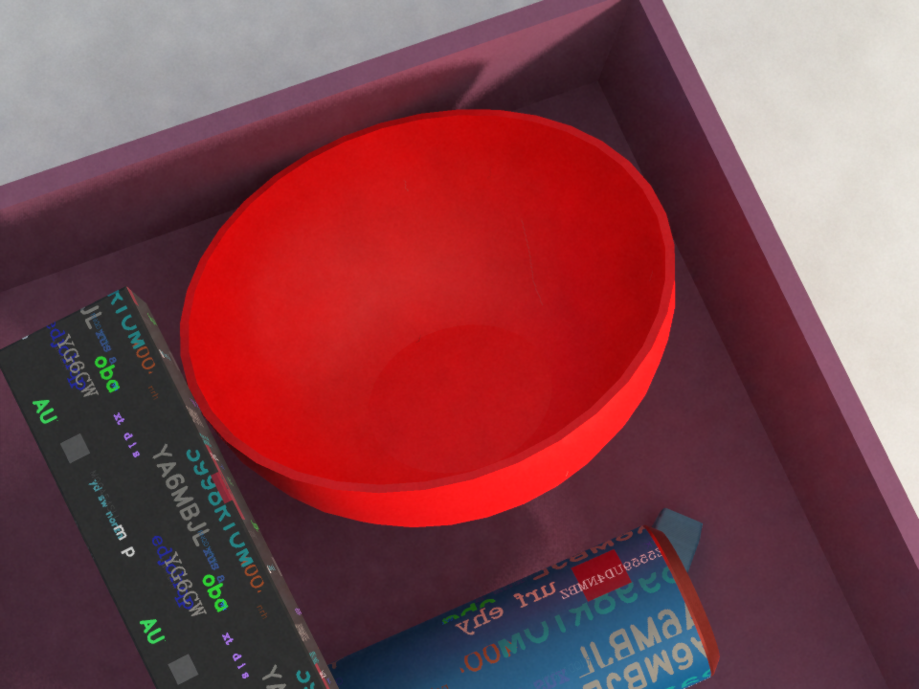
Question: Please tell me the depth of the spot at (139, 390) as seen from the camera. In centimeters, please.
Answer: Its depth is about 54.5cm.

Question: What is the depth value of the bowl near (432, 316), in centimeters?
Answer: Looks like 66.5cm.

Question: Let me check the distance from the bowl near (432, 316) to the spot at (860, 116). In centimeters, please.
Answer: About 18.9cm, straight-line.

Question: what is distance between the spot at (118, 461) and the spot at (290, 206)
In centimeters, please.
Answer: My estimate is 14.3cm.

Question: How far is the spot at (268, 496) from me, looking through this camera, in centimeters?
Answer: Depth: 64.4cm.

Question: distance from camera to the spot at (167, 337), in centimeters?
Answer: I'd estimate 65.7cm.

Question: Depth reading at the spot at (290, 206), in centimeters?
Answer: It's roughly 65.1cm from the lens.

